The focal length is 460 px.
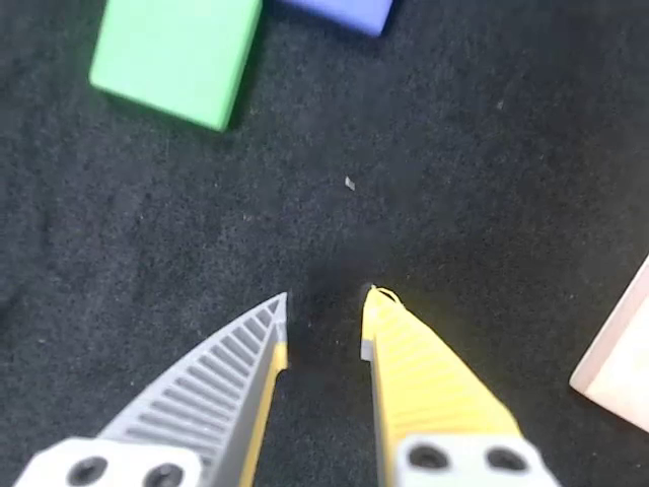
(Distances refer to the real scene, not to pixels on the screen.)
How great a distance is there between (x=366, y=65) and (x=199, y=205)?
0.062 metres

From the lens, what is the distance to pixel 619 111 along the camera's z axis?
0.137 metres

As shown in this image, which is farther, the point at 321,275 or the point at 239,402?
the point at 321,275

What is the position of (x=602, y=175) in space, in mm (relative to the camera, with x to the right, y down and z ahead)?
(87, -19, 139)

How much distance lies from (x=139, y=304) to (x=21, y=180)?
48 millimetres

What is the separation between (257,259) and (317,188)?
28 mm

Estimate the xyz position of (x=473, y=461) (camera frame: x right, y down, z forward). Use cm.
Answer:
(2.5, 3.5, 7.3)

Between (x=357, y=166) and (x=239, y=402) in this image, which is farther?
(x=357, y=166)

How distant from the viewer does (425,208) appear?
137 millimetres

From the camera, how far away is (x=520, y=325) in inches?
5.66

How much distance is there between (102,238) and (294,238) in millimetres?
55

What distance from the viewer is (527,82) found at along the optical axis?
134 millimetres

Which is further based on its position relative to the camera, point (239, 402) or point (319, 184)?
point (319, 184)

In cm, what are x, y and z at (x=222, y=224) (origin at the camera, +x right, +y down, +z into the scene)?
(-2.6, -0.4, 13.4)

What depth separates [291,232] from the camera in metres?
0.136

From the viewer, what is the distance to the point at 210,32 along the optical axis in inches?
4.73

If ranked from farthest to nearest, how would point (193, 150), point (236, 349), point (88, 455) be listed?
point (193, 150), point (236, 349), point (88, 455)

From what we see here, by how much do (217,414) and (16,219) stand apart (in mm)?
88

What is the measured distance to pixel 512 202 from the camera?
0.455 ft

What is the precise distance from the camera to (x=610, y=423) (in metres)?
0.150

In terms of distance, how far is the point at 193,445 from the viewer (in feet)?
0.264

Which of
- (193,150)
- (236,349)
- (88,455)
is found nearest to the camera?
(88,455)

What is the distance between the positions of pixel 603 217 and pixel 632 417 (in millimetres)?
65
